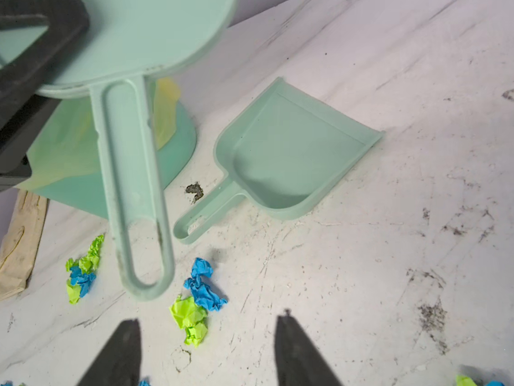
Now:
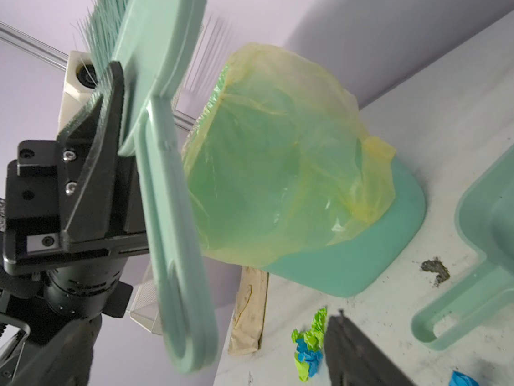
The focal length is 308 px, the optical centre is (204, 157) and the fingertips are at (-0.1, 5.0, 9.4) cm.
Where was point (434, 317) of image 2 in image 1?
[189, 221]
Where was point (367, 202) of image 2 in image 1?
[154, 131]
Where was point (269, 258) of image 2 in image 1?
[53, 177]
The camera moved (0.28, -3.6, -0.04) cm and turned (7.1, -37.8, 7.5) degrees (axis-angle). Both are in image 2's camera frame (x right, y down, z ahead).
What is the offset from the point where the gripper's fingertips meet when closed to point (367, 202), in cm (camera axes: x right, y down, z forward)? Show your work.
In image 1: (154, 131)
Lens distortion: small, but non-square pixels can throw off triangulation
Depth by eye ≈ 30.7 cm
Right of the camera ≈ 16.2 cm
Down from the camera ≈ 4.2 cm
Offset = (right, down, depth) - fingertips = (16.2, 4.2, 30.7) - (-0.1, 5.0, 9.4) = (16.3, -0.8, 21.3) cm
Between the fingers? no
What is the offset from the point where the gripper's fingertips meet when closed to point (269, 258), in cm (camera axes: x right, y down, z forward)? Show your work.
In image 1: (53, 177)
Lens distortion: small, but non-square pixels can throw off triangulation
Depth by eye ≈ 34.4 cm
Right of the camera ≈ 7.2 cm
Down from the camera ≈ 10.6 cm
Offset = (right, down, depth) - fingertips = (7.2, 10.6, 34.4) - (-0.1, 5.0, 9.4) = (7.3, 5.6, 25.0) cm
Between the fingers? no
